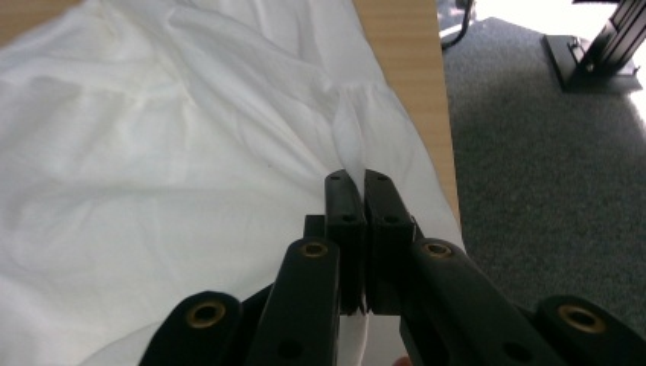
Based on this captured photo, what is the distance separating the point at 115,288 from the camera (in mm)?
202

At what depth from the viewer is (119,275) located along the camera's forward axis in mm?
206

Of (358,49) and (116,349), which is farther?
(358,49)

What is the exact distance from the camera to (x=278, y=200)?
0.22 m

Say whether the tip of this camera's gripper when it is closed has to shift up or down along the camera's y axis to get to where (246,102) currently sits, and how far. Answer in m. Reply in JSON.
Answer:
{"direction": "up", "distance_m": 0.066}

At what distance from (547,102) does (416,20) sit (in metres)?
1.10

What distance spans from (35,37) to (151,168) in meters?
0.20

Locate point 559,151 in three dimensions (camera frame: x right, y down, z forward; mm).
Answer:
(757, -98, 1048)

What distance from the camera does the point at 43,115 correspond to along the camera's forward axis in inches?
10.46

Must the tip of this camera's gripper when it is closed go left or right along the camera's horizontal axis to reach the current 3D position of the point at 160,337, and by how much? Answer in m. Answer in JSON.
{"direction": "left", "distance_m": 0.035}

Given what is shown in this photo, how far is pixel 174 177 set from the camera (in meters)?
0.24

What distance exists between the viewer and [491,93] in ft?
3.97

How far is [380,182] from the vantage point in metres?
0.11

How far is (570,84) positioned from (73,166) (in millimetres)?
1432

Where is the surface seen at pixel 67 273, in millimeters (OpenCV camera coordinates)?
(-162, 58, 209)

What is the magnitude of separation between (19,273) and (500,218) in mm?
1020

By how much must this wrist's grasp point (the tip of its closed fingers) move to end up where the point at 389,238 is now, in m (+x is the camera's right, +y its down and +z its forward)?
(0.007, 0.007, -0.034)

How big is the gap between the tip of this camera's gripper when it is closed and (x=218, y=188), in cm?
14.2

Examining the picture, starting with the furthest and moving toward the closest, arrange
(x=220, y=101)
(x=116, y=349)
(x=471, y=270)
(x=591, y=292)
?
(x=591, y=292), (x=220, y=101), (x=116, y=349), (x=471, y=270)

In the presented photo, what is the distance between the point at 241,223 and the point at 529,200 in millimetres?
1003

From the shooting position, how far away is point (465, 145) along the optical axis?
1.10 meters

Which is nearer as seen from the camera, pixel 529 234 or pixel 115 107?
pixel 115 107

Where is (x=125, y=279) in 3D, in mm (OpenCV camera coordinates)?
(-122, 60, 204)

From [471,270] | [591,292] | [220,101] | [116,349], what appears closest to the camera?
[471,270]

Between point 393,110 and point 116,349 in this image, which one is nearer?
point 116,349

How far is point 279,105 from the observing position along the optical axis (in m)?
0.25
